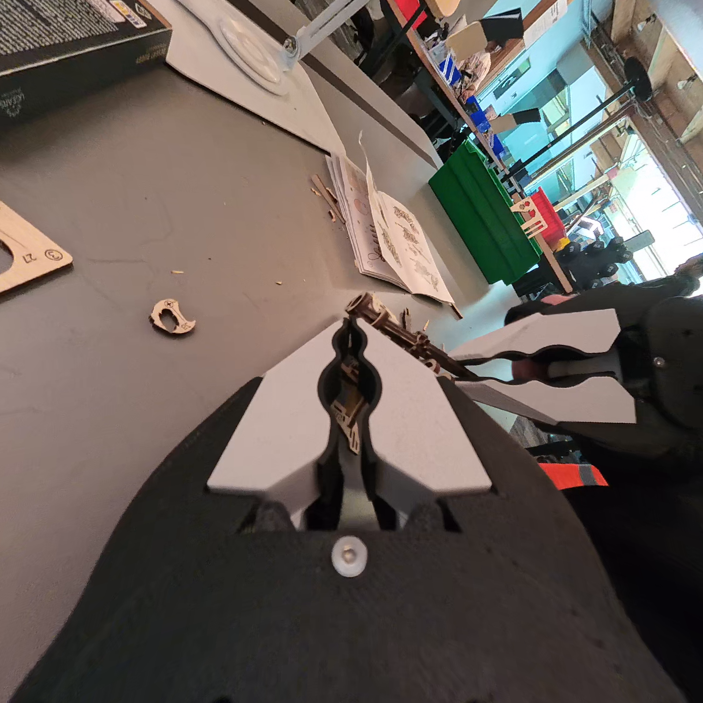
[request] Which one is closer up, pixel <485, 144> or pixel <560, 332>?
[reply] pixel <560, 332>
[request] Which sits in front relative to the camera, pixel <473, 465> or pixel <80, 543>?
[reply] pixel <473, 465>
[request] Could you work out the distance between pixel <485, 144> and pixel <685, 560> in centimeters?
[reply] 376.8
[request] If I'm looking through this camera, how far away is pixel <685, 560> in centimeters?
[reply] 19.8
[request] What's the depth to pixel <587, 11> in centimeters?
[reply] 468.3
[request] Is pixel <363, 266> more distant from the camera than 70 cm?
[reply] No.
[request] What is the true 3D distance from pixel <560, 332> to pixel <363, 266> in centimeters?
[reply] 17.0
